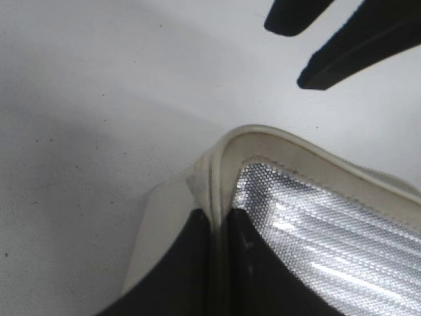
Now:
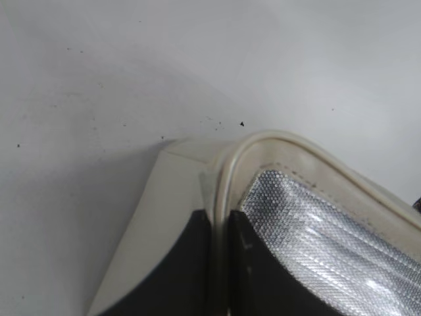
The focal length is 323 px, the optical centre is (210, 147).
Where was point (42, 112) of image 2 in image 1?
[12, 191]
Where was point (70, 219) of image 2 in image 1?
[69, 297]
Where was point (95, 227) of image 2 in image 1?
[98, 298]
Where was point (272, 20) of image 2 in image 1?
[225, 35]
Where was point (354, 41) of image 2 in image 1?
[311, 35]
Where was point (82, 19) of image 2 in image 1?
[33, 85]
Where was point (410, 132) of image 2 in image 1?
[394, 106]
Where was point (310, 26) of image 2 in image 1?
[264, 32]
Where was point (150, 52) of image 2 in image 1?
[112, 99]
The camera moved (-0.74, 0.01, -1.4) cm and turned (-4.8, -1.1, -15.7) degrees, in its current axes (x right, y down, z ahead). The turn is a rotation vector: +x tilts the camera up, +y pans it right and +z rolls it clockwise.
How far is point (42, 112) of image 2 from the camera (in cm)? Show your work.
Same point in image 1: (12, 191)
Lens distortion: small
Without the rotation = (12, 191) rotated by (4.8, 1.1, 15.7) degrees = (20, 110)
Disparity in x = 20 - 42 = -22 px
Pixels from centre = 20 - 210 = -190 px
Depth = (focal length × move right - pixels from centre × move ahead) / disparity = (323 × (-0.74) - (-190) × (-1.4)) / (-22) = (-239.02 - 266) / (-22) = -505.02 / (-22) = 23.0 cm
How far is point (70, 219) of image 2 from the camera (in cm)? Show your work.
Same point in image 1: (69, 297)
Lens distortion: small
Without the rotation = (69, 297) rotated by (4.8, 1.1, 15.7) degrees = (50, 224)
Disparity in x = 50 - 70 = -20 px
Pixels from centre = 50 - 210 = -160 px
Depth = (focal length × move right - pixels from centre × move ahead) / disparity = (323 × (-0.74) - (-160) × (-1.4)) / (-20) = (-239.02 - 224) / (-20) = -463.02 / (-20) = 23.2 cm
